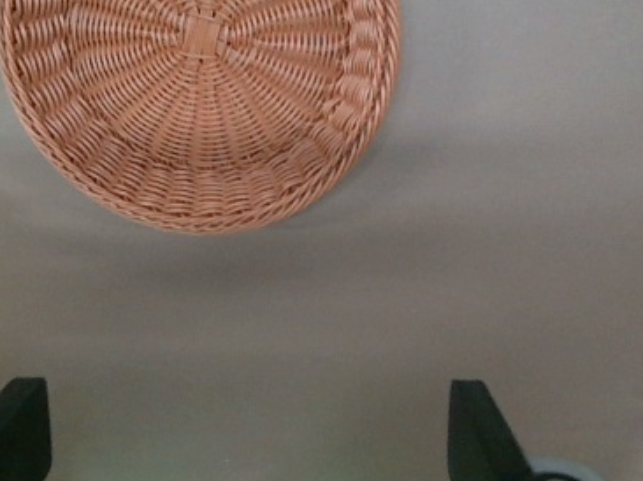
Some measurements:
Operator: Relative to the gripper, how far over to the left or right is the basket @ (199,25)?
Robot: Should be 2.7 inches left.
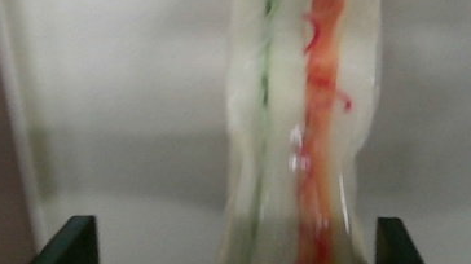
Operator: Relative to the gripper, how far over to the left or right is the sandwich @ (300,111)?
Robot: Should be 0.7 inches right.
